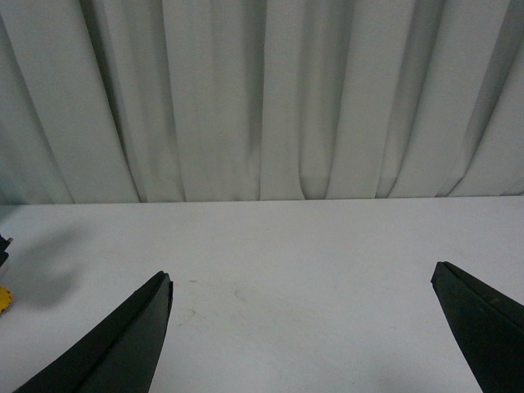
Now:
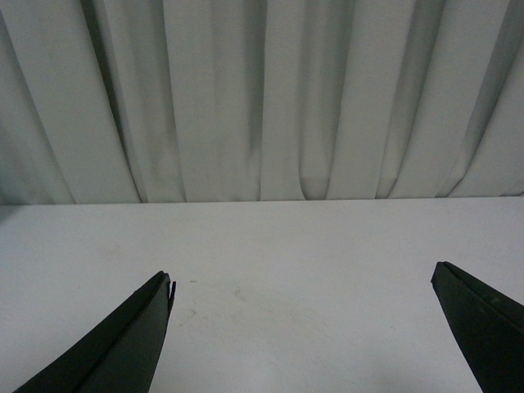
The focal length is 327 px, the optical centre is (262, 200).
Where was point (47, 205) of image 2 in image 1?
[46, 204]
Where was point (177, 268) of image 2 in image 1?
[176, 268]
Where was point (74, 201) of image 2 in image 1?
[73, 201]
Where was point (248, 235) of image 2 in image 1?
[248, 235]
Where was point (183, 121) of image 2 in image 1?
[183, 121]
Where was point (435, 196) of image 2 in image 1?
[436, 195]
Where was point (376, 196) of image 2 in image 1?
[376, 196]
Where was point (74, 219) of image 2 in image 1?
[74, 219]
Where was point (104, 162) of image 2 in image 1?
[103, 162]
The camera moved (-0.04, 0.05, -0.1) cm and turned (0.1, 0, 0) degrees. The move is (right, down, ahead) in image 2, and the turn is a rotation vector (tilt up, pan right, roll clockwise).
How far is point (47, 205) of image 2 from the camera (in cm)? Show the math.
In image 1: (46, 204)
Lens distortion: small
With the camera's turn undone = (46, 204) rotated by (-0.1, 0, 0) degrees = (46, 205)
Parallax in x = 46 − 47 = -1 px, too small to triangulate
Estimated depth ≈ 65.2 cm
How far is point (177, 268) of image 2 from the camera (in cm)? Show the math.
In image 1: (176, 268)
Lens distortion: small
With the camera's turn undone = (176, 268) rotated by (-0.1, 0, 0) degrees = (176, 269)
Parallax in x = 176 − 177 = -1 px, too small to triangulate
Estimated depth ≈ 48.4 cm
